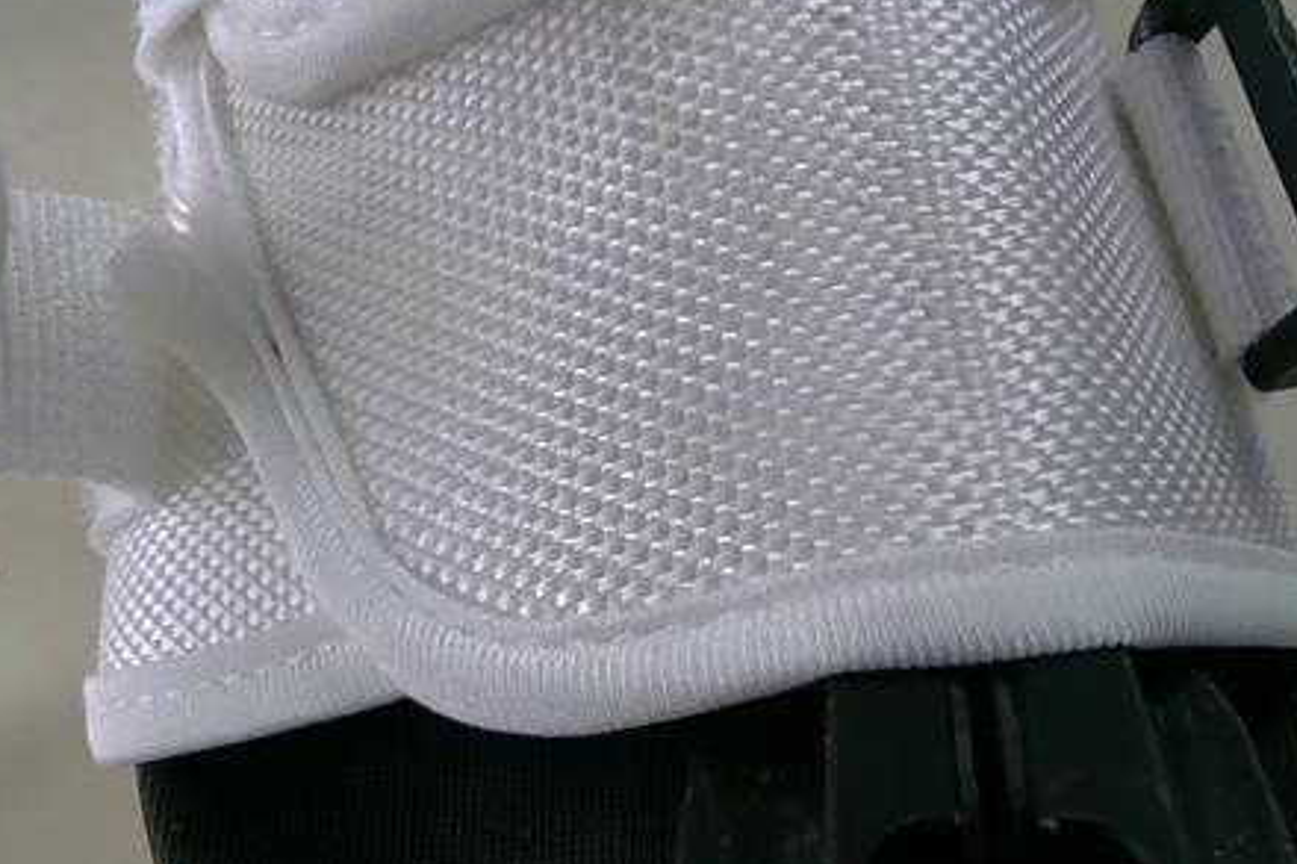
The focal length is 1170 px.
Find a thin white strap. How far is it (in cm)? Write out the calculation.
Location: (1162, 89)
Opposite edges: (1147, 44), (1261, 332)
Size in the image = √((1261 − 1147)² + (332 − 44)²) = 310 px
True size ≈ 2.7 cm
Depth = focal length × true size / size in the image = 1170 × 2.7 / 310 = 10.2 cm
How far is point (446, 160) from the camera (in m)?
0.09
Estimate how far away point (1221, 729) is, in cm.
6.7
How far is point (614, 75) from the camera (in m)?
0.09
